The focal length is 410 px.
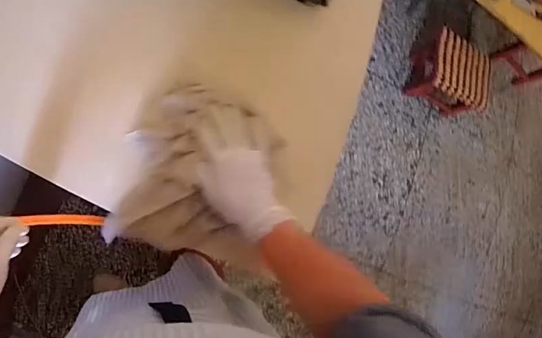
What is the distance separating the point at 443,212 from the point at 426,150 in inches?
10.62

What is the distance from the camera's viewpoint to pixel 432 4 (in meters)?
1.766

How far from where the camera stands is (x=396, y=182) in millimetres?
1592

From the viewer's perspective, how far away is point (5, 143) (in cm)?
48.8

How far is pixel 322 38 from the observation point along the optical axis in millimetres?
642

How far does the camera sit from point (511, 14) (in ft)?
4.158

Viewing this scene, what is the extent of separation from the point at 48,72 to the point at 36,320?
102.6 cm

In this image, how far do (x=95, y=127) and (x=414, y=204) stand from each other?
4.503 feet

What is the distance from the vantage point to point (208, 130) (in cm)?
57.2

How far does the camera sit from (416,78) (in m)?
1.667

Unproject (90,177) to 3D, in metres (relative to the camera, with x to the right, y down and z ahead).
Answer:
(-0.245, 0.016, 0.529)

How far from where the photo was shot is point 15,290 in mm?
1113

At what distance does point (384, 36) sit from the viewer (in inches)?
64.08

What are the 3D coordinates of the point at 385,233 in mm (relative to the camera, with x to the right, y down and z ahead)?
(455, 255, 1563)

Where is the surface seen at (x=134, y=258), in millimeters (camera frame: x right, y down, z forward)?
(-434, 306, 1300)
